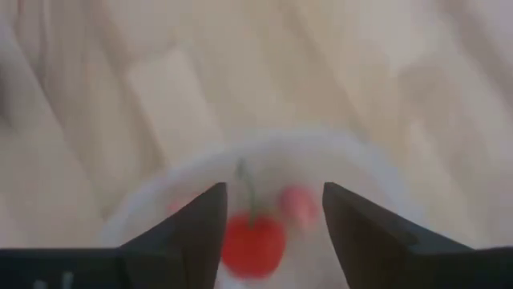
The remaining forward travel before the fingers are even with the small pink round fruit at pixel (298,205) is 2.4 in.
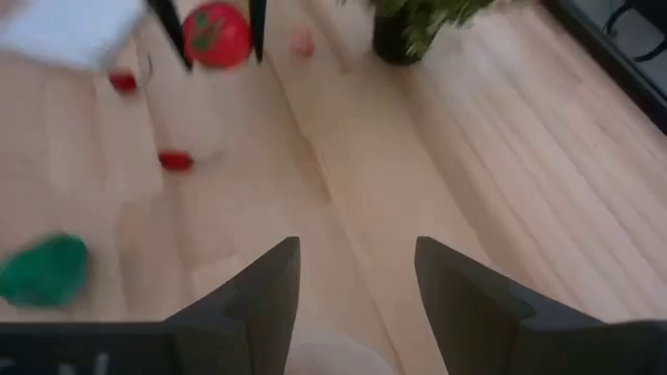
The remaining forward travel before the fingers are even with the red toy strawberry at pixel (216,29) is 5.9 in.
